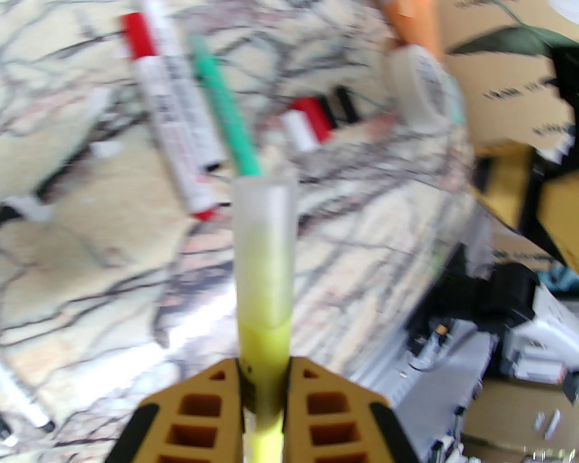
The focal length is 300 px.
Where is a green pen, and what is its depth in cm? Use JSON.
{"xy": [242, 148], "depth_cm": 18.6}
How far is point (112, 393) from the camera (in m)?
0.148
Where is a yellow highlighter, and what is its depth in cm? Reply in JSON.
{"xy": [264, 201], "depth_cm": 6.4}
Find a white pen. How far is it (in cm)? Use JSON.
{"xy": [175, 139], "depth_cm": 16.0}
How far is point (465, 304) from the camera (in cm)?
31.3
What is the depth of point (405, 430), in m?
0.350
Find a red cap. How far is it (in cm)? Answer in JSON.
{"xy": [139, 40], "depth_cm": 14.5}
